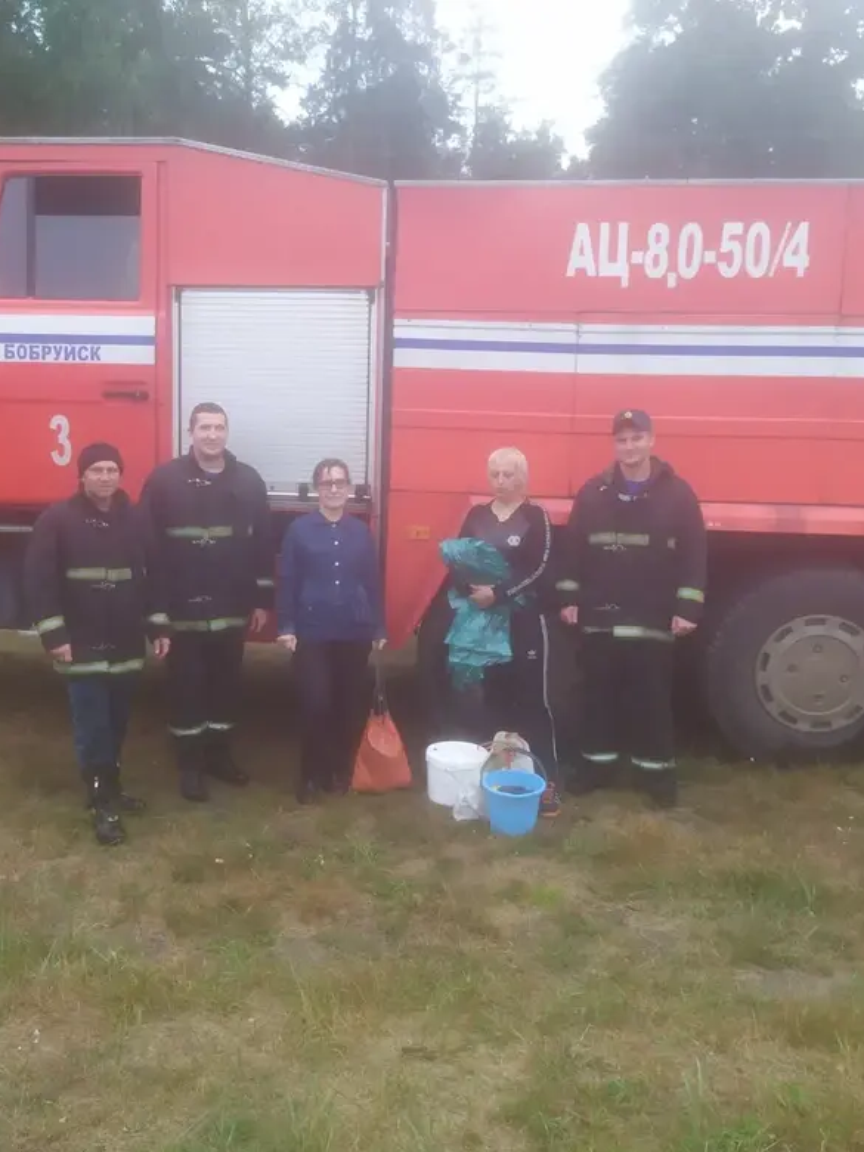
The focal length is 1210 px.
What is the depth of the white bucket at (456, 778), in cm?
504.3
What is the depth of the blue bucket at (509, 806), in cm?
486.3
